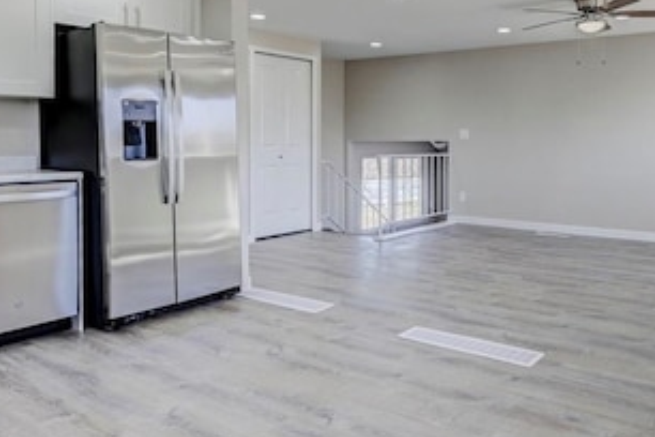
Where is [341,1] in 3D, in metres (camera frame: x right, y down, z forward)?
(0.14, -1.97, 5.42)

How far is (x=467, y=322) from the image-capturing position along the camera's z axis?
3944 millimetres

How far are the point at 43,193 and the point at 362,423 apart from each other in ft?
7.90

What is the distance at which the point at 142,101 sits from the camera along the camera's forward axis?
4.10 meters

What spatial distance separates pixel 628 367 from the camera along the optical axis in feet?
10.00

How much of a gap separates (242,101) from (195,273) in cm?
133

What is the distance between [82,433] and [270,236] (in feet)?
16.3

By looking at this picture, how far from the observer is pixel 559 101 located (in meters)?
7.23

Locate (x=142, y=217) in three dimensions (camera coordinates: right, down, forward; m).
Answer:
(-1.16, -0.02, 4.18)

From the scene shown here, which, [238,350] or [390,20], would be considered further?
[390,20]

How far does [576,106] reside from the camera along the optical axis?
7.09 metres

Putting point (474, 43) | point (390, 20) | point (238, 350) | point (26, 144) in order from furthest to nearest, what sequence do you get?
point (474, 43) → point (390, 20) → point (26, 144) → point (238, 350)

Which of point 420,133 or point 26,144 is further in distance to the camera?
point 420,133

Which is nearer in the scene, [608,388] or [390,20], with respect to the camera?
[608,388]

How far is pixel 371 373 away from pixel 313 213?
511cm

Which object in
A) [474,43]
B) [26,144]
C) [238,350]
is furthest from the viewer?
[474,43]

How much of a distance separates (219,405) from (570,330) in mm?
2122

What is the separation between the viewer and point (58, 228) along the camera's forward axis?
4.00 meters

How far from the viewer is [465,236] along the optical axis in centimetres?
730

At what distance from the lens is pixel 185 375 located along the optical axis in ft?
10.8

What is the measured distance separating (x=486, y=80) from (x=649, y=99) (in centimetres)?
216

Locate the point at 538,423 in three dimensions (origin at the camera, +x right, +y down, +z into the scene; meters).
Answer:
(0.90, 0.86, 2.54)

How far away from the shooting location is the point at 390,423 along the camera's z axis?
2.63 metres
